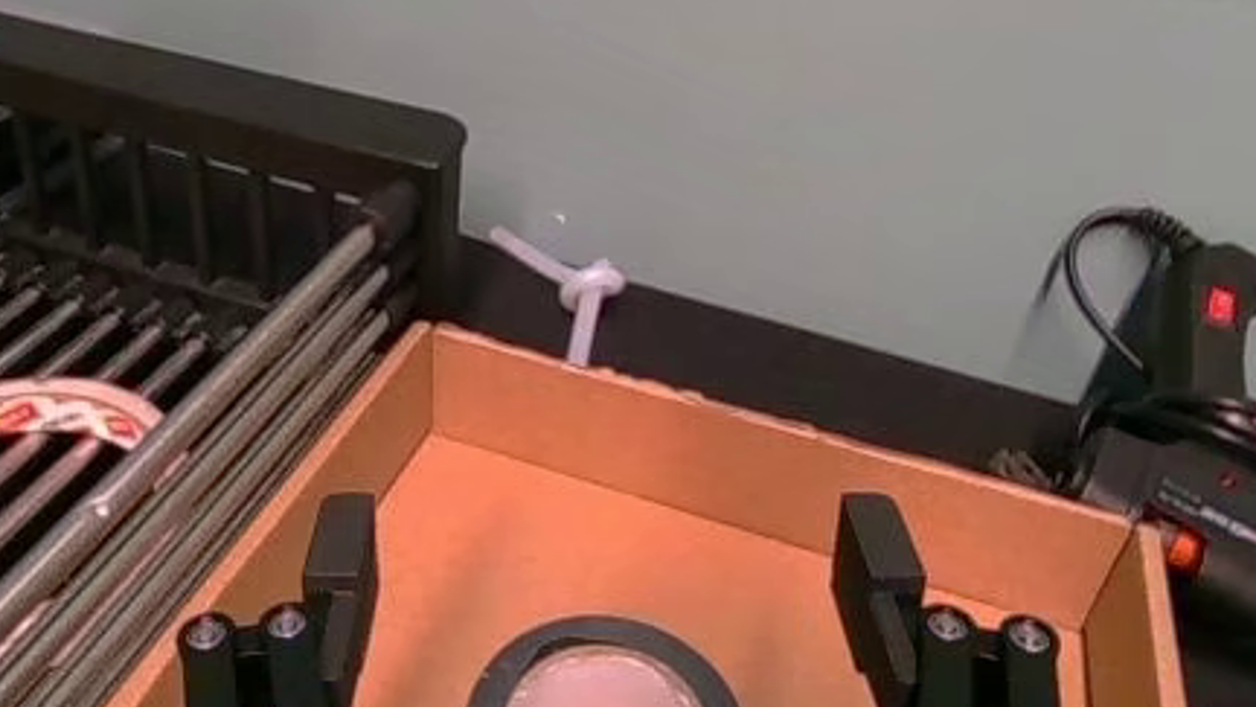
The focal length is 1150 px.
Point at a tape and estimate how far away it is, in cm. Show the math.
Position in the image: (609, 685)
Endpoints: (471, 698), (726, 690)
Span in pixels = sqrt((726 - 471)**2 + (698 - 690)**2) = 255 px
Real span ~ 5.6 cm
Depth = focal length * real span / span in pixels = 1150 * 5.6 / 255 = 25.3 cm
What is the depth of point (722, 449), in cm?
31.7
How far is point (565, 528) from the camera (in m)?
0.321
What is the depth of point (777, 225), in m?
0.407
